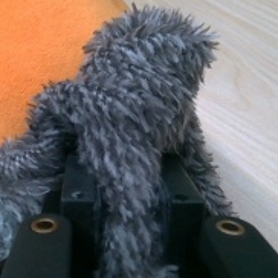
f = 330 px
What is the distance between the surface at (259,182) and the surface at (207,17), measured point to point? Answer in cm.
=> I get 13.0 cm.
What is the distance between the surface at (199,159) and the surface at (84,8), measured point to point? Answer in cm.
=> I get 6.5 cm.
What is the distance between the surface at (11,190) and the surface at (122,244), measured point to point? Answer in cm.
=> I get 3.3 cm.
